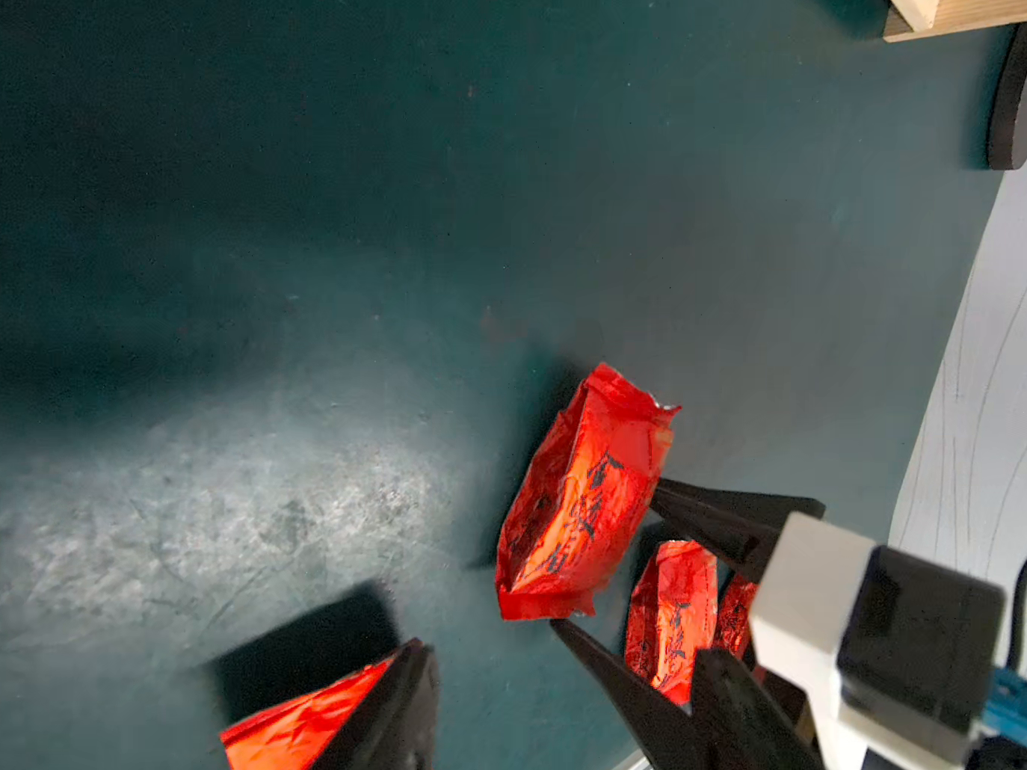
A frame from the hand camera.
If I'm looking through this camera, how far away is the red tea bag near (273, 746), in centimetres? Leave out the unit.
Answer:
14.0
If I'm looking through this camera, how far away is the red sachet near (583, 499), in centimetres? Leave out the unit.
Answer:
18.2
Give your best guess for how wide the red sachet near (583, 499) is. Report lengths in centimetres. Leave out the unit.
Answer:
5.0
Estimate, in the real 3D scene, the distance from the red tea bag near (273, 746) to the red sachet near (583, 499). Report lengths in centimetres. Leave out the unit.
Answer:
11.2
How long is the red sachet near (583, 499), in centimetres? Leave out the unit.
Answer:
9.2
